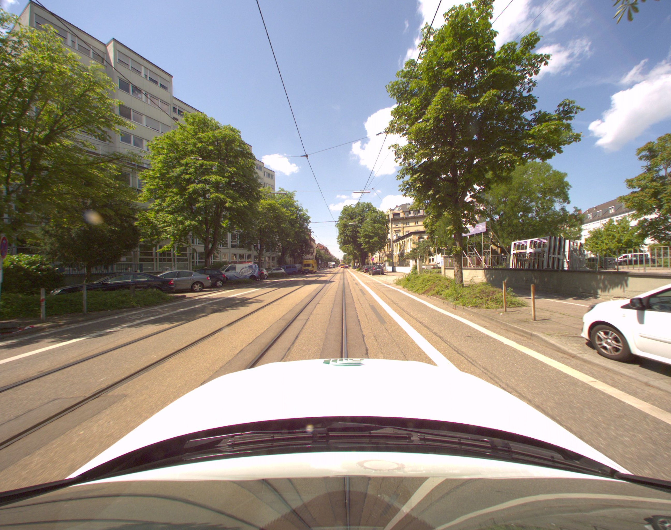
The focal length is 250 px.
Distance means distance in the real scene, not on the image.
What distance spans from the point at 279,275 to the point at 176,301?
956 inches

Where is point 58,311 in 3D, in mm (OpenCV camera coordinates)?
(-9868, 1652, 8798)

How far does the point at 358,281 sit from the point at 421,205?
1256 cm

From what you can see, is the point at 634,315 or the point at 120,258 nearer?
the point at 634,315

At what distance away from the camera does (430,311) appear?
800 cm

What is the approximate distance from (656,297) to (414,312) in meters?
4.88

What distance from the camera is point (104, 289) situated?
11.2m

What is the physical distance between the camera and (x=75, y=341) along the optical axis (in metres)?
5.49

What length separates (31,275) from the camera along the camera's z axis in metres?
12.8

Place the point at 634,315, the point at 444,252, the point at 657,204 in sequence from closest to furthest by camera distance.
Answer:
1. the point at 634,315
2. the point at 657,204
3. the point at 444,252

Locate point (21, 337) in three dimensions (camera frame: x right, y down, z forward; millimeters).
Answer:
(-7731, 1785, 6099)

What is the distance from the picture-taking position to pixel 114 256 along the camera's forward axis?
54.2ft

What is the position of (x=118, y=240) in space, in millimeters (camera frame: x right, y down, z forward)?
(-13922, -1450, 15772)

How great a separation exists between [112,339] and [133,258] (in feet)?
81.0

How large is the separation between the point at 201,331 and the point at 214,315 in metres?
2.03

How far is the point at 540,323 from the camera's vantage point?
598 cm

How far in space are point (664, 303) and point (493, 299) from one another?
201 inches

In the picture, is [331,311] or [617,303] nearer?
[617,303]

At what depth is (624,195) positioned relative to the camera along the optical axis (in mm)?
29292

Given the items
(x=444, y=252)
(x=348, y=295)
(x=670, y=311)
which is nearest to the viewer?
(x=670, y=311)

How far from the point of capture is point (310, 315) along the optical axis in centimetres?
754

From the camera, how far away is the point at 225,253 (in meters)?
44.4

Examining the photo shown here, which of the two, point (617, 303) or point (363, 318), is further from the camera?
point (363, 318)
